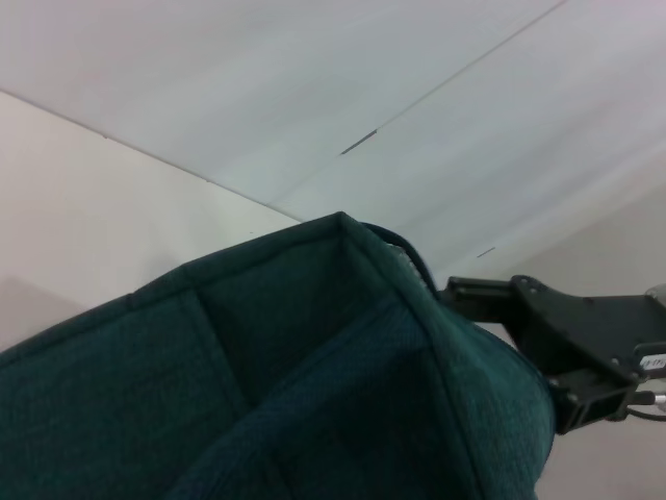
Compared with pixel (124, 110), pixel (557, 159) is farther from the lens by 20 inches.
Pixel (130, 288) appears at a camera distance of 16 inches.
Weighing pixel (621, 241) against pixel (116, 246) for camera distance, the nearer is pixel (116, 246).
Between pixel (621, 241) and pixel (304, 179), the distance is 43 inches.
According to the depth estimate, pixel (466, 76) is 25 inches from the camera.
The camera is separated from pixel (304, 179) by 27 inches.
